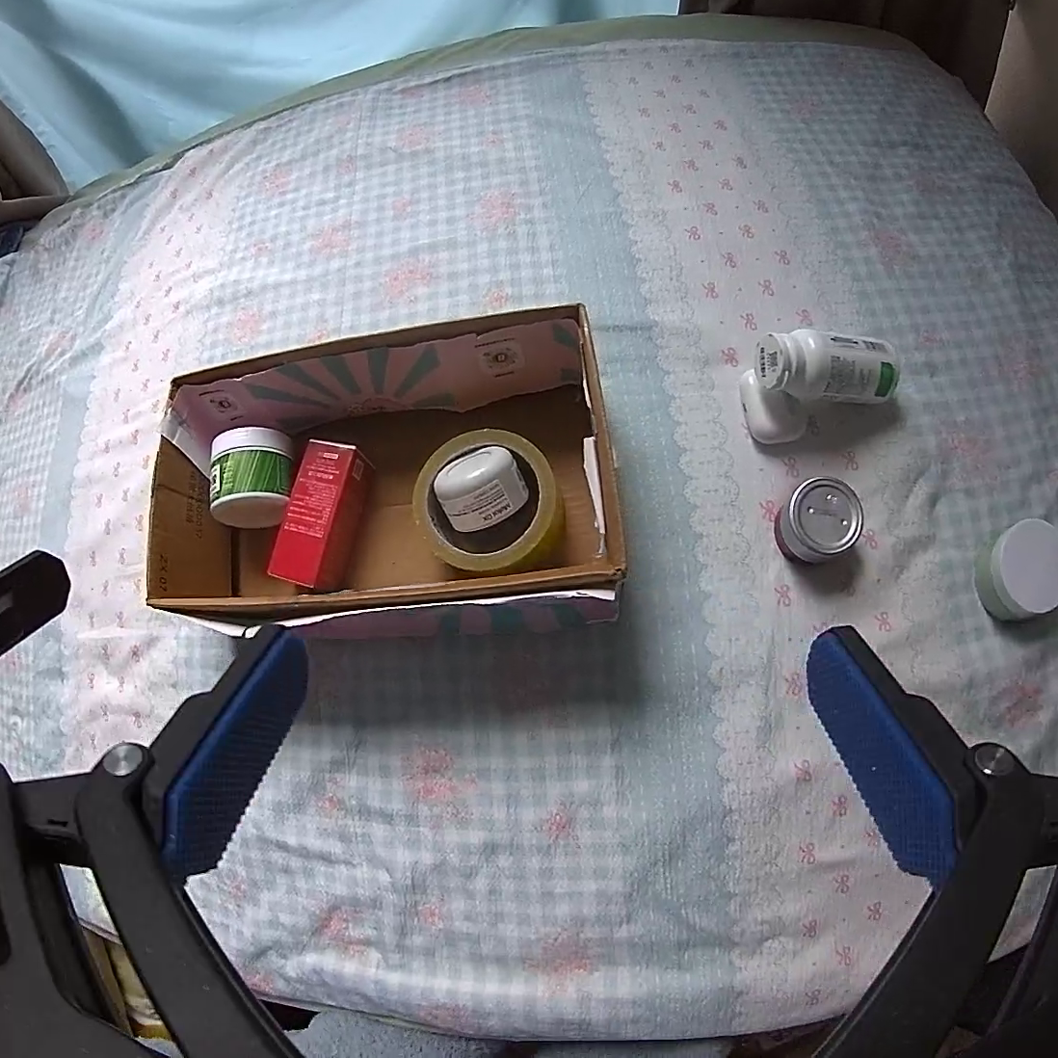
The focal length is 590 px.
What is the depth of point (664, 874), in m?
0.310
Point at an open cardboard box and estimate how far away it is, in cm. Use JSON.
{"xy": [612, 500], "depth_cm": 31.3}
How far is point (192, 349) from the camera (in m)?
0.510
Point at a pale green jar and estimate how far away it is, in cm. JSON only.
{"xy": [1028, 569], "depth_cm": 30.8}
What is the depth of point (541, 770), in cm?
35.1
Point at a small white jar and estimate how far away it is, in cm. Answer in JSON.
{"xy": [479, 490], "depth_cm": 36.1}
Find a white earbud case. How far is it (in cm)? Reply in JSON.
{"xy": [773, 406], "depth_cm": 39.8}
